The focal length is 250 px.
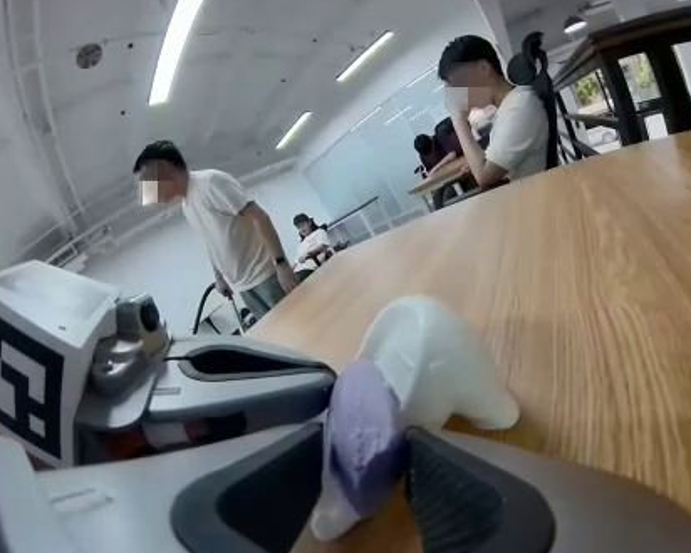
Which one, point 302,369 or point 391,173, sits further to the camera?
point 391,173

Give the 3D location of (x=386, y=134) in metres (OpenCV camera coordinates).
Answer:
(0.826, -3.018, 4.998)

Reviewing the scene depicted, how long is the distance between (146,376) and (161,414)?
2.9 centimetres

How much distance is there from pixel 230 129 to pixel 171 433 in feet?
19.798

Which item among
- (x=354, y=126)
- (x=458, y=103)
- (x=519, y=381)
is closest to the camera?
(x=519, y=381)

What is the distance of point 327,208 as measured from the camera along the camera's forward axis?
21.614ft

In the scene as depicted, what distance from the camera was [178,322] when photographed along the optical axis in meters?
4.246

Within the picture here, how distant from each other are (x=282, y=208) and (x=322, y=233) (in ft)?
11.248

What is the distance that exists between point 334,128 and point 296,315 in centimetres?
605.1

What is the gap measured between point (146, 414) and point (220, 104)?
5249mm

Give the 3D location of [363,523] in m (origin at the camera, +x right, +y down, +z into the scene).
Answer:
(0.008, 0.145, 0.108)

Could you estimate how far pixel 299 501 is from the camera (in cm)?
7.0

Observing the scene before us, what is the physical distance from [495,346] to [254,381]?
17.3 cm

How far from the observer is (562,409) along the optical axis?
0.326 ft

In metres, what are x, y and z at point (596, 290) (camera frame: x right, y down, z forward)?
(0.197, 0.007, 0.145)

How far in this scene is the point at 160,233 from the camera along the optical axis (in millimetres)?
4348

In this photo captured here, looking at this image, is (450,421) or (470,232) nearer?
(450,421)

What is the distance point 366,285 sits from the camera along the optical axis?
1.561 ft

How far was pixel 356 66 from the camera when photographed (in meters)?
3.597

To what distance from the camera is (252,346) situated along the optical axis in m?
0.167

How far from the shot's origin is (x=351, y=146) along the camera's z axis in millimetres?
5507

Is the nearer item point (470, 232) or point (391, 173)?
point (470, 232)

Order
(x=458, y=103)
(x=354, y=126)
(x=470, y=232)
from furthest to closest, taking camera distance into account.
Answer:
1. (x=354, y=126)
2. (x=458, y=103)
3. (x=470, y=232)
